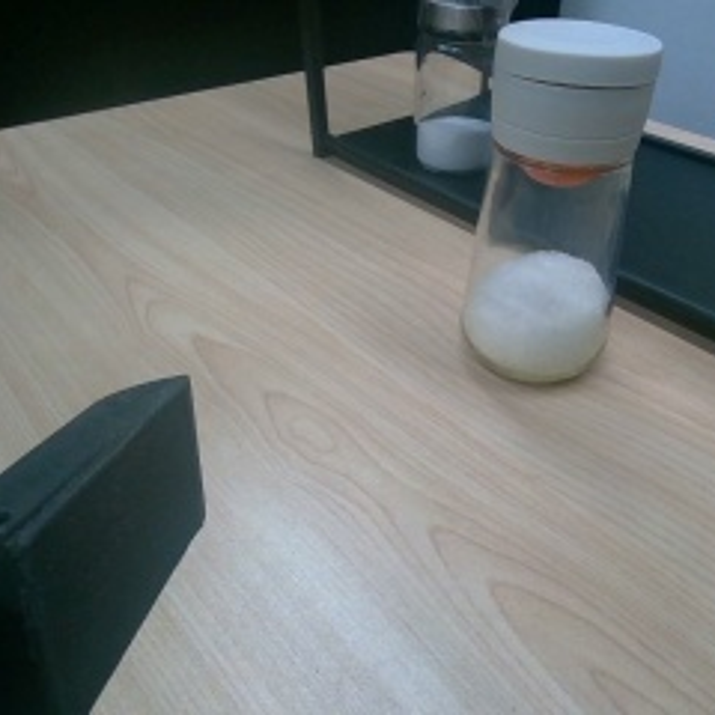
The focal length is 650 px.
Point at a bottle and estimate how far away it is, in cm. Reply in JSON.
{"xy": [576, 67], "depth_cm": 21.2}
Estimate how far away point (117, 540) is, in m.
0.070
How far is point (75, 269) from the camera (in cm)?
35.9
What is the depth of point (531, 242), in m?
0.260
